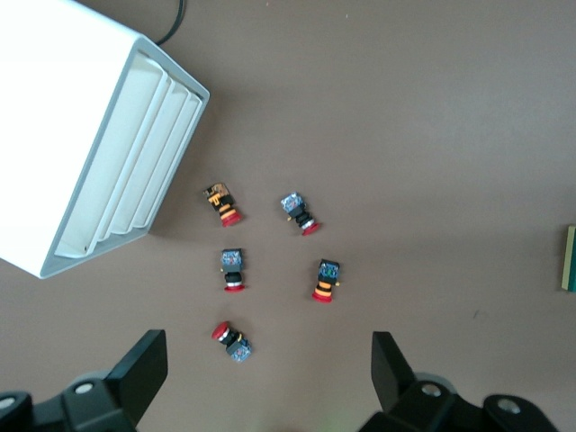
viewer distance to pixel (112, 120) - 37.5 cm
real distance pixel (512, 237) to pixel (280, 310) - 46.1 cm
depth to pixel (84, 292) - 67.5 cm
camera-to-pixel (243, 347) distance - 66.4 cm
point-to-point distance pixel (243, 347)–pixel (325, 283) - 20.2 cm
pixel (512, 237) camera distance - 65.0 cm
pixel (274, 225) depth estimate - 65.2 cm
